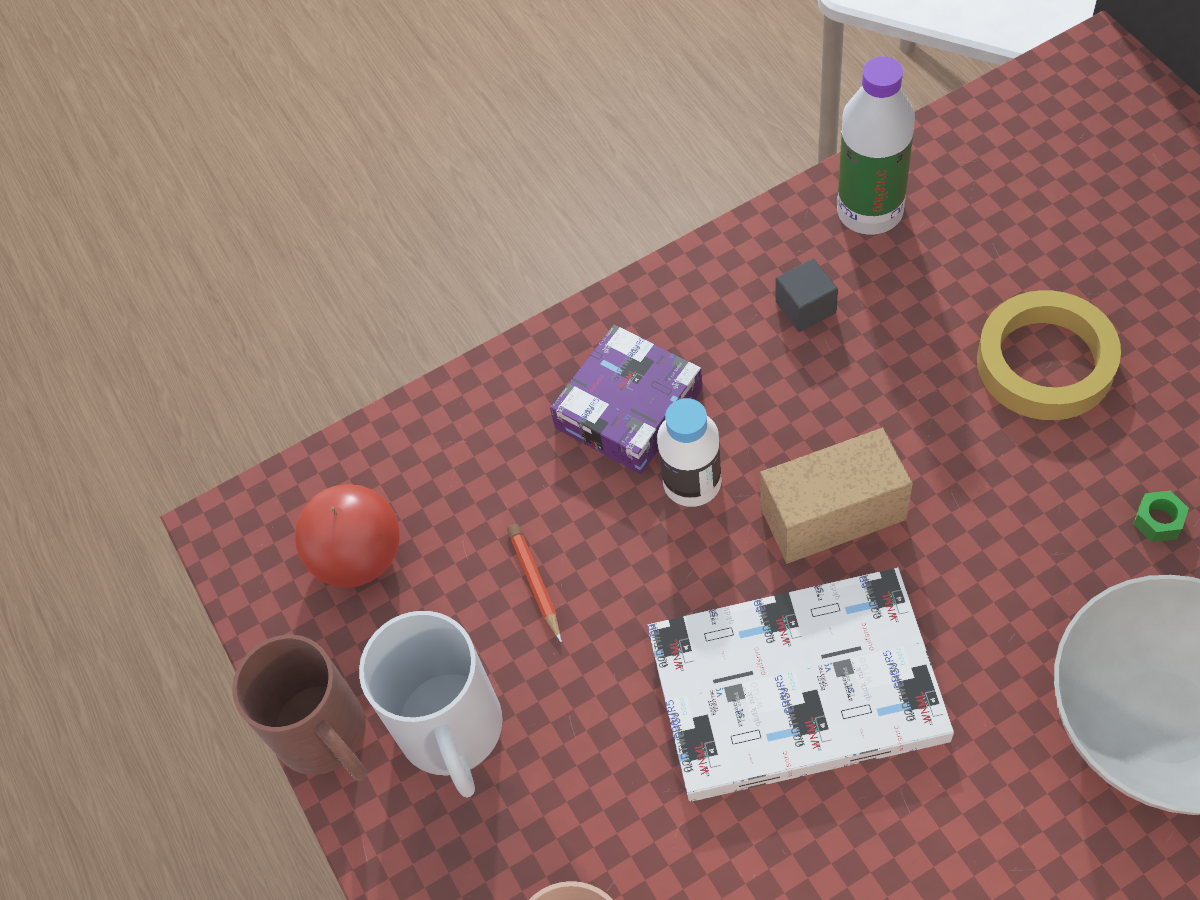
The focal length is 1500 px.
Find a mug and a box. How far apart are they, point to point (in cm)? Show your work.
Mug: at (424, 683), depth: about 110.7 cm
Box: at (835, 495), depth: about 108.7 cm
Offset in the image plane: about 33.1 cm
Depth offset = 110.7 - 108.7 = 2.0 cm
Total distance = sqrt(offset in the image plane^2 + depth offset^2) = sqrt(33.1^2 + 2.0^2) = 33.2 cm
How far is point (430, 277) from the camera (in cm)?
242.1
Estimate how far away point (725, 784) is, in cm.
103.2
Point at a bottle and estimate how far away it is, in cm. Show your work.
Location: (875, 150)
Edge pixels: (841, 141), (910, 149)
Apparent span = sqrt((910 - 841)^2 + (149 - 141)^2) = 69 px
True span: about 5.4 cm
Distance = focal length * true span / apparent span = 1500 * 5.4 / 69 = 117.4 cm
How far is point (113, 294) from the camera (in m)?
2.468
